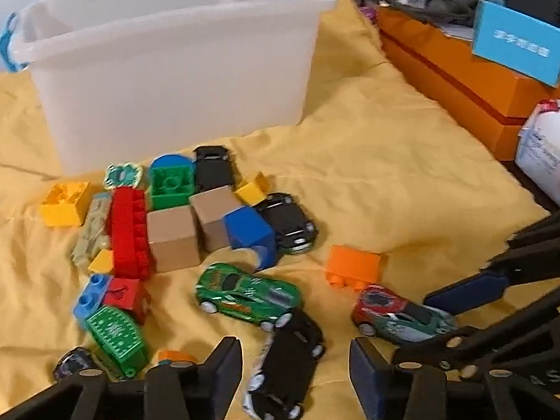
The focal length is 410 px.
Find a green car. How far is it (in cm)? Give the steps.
Location: (247, 295)
Endpoints: (241, 320), (255, 275)
Size in the image = √((255 − 241)² + (320 − 275)²) = 47 px
Actual size ≈ 2.7 cm
Distance = focal length × actual size ÷ size in the image = 410 × 2.7 ÷ 47 = 23.6 cm
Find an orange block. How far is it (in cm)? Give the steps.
Location: (353, 267)
Endpoints: (325, 264), (381, 275)
Size in the image = √((381 − 325)² + (275 − 264)²) = 57 px
Actual size ≈ 3.5 cm
Distance = focal length × actual size ÷ size in the image = 410 × 3.5 ÷ 57 = 25.2 cm
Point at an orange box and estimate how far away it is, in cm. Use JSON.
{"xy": [478, 94], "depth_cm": 38.9}
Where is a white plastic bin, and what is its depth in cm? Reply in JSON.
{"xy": [174, 55], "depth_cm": 27.5}
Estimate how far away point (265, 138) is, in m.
0.359
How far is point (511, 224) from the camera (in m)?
0.298
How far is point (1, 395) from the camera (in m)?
0.171
